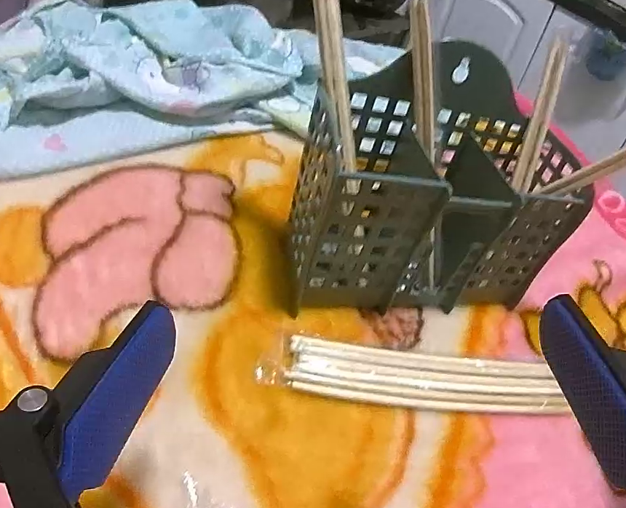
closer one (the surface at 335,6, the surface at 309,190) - the surface at 335,6
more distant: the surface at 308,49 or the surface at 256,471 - the surface at 308,49
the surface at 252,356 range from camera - 24.9 cm
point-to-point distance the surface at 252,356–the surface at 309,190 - 10.0 cm
